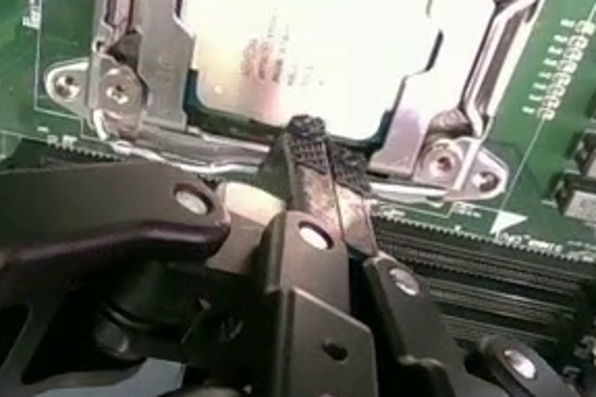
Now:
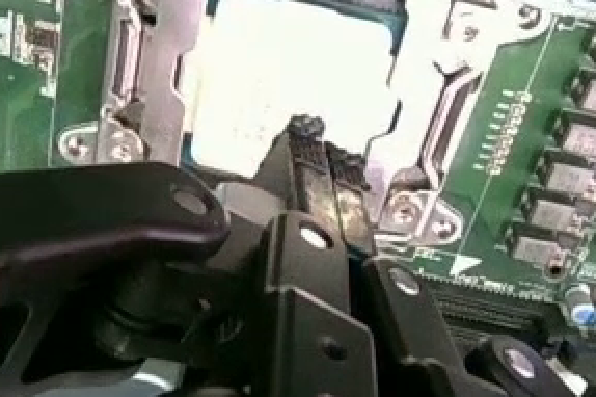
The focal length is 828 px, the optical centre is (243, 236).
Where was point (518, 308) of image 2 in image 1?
[566, 271]
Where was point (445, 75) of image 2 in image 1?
[495, 1]
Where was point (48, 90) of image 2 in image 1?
[32, 20]
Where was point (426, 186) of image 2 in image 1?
[468, 132]
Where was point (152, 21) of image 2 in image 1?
out of view
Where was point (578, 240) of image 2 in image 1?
out of view
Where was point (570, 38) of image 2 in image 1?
out of view
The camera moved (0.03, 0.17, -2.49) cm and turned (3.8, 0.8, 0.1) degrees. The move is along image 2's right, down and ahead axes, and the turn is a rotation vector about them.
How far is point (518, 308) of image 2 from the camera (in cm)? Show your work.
Same point in image 1: (566, 271)
Lens distortion: small
With the camera's turn undone = (566, 271) rotated by (-3.8, -0.8, -0.1) degrees = (554, 325)
Disparity in x = 554 − 518 = 36 px
Pixels from centre = 554 − 243 = 311 px
Depth = (focal length × move right − pixels from centre × move ahead) / disparity = (828 × 0.03 − 311 × (-2.49)) / 36 = (24.84 − (-774.39)) / 36 = 799.23 / 36 = 22.2 cm
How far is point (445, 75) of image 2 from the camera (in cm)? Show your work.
Same point in image 1: (495, 1)
Lens distortion: small
With the camera's turn undone = (495, 1) rotated by (-3.8, -0.8, -0.1) degrees = (478, 60)
Disparity in x = 478 − 445 = 33 px
Pixels from centre = 478 − 243 = 235 px
Depth = (focal length × move right − pixels from centre × move ahead) / disparity = (828 × 0.03 − 235 × (-2.49)) / 33 = (24.84 − (-585.15)) / 33 = 609.99 / 33 = 18.5 cm
